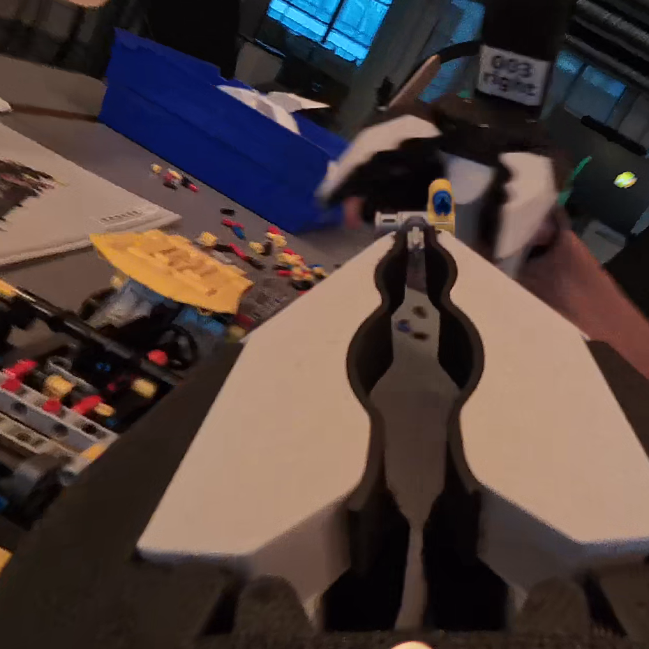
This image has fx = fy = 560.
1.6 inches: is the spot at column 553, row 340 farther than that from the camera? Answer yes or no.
Yes
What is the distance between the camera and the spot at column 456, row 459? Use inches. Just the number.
2.9
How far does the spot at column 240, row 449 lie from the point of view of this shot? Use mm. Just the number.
81
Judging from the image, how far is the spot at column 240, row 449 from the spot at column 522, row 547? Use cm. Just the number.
3.9
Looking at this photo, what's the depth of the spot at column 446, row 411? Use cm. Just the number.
41.9
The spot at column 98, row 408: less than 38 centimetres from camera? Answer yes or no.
Yes
